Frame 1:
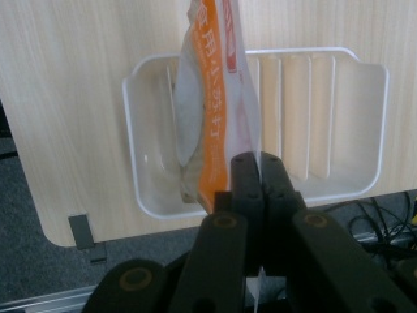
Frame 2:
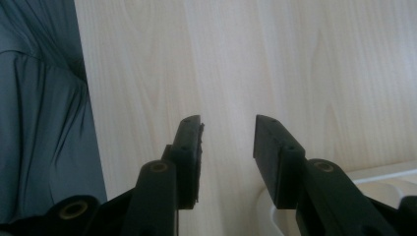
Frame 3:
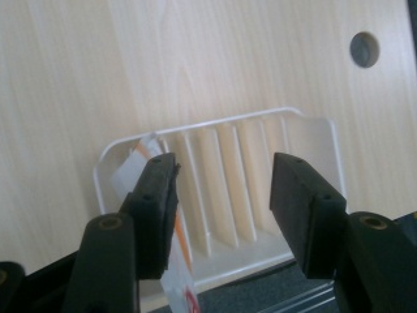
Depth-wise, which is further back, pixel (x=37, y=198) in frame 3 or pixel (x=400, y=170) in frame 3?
pixel (x=400, y=170) in frame 3
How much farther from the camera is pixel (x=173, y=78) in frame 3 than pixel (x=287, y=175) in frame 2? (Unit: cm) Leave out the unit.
26.3
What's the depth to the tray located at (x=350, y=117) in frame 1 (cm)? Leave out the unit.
29.8
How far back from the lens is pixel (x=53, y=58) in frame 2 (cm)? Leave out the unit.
28.1
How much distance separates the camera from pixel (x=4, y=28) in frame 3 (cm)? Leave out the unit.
28.7
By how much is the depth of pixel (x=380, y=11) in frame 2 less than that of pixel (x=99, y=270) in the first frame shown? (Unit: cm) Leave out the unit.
80.4
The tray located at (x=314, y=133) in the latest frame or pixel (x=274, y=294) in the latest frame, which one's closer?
tray located at (x=314, y=133) in the latest frame
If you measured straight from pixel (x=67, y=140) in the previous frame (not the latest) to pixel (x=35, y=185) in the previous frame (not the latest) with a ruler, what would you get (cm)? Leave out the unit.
6.7
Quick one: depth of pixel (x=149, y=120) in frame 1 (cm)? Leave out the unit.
32.2
